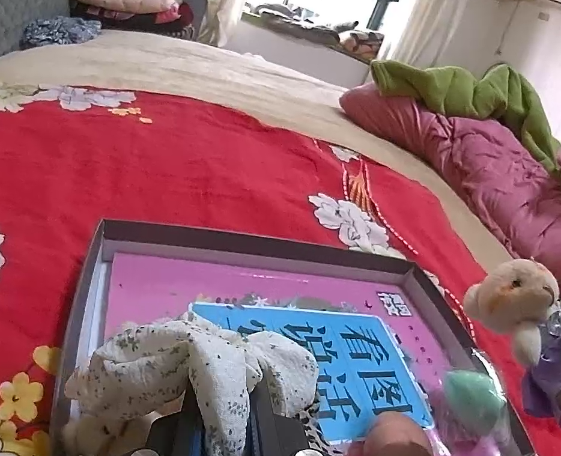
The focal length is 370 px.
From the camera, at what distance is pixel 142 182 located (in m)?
0.351

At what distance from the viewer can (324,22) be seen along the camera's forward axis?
2.804 metres

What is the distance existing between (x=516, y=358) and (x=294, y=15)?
3.112 metres

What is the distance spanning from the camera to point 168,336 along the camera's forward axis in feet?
0.316

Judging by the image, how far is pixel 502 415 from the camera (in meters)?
0.210

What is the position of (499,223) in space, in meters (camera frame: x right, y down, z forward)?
(0.523, -0.033, 0.777)

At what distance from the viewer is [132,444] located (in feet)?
0.376

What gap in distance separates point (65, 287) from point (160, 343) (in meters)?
0.160

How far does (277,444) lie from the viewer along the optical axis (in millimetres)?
78

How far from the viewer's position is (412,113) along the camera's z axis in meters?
0.985

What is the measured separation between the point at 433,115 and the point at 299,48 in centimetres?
201.0

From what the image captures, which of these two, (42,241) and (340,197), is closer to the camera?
(42,241)

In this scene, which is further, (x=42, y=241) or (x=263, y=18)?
(x=263, y=18)

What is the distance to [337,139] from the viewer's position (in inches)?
31.30

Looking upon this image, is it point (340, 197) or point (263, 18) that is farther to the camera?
point (263, 18)

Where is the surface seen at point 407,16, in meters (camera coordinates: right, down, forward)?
(1.078, -1.763, 2.572)

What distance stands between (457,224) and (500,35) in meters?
3.288
